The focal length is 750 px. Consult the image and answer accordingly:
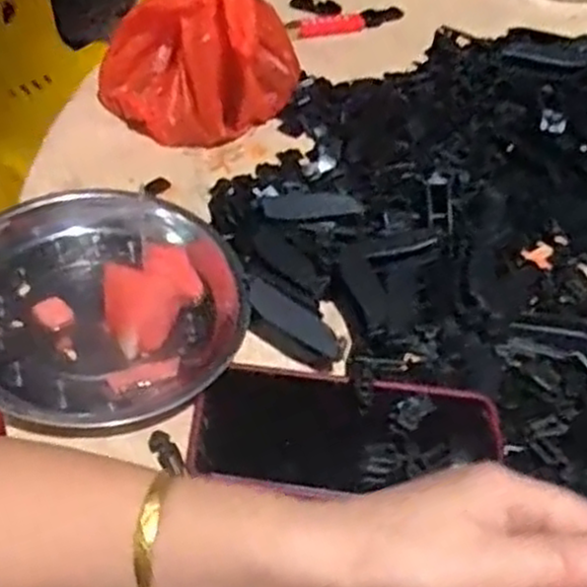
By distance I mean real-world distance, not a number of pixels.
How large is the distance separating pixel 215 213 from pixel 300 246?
74 millimetres

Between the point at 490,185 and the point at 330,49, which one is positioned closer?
the point at 490,185

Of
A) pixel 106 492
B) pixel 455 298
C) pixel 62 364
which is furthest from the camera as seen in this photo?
pixel 455 298

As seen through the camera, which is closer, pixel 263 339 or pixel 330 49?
pixel 263 339

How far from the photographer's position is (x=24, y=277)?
47.2 centimetres

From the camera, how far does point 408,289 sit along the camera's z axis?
487 mm

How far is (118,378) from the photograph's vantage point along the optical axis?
426 millimetres

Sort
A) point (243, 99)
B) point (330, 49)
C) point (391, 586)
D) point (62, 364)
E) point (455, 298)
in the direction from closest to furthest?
point (391, 586) < point (62, 364) < point (455, 298) < point (243, 99) < point (330, 49)

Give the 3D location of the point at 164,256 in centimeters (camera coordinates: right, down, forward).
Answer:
(-8.7, -2.4, 48.6)

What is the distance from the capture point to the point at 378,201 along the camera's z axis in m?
0.543

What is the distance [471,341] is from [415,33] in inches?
17.30

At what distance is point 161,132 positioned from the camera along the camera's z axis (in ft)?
1.957

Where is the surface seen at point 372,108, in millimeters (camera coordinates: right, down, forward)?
(60, -151, 636)

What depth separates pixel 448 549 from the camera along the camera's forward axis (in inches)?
10.73

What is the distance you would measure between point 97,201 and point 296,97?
0.717 ft

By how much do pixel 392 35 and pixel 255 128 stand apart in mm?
245

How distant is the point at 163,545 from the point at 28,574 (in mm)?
65

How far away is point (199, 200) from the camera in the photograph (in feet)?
1.813

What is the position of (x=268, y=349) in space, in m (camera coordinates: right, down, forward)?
(-0.017, 0.035, 0.459)

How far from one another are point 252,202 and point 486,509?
308 millimetres

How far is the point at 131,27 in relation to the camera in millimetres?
570

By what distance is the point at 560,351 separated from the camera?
47.2cm

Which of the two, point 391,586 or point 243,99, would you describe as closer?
point 391,586
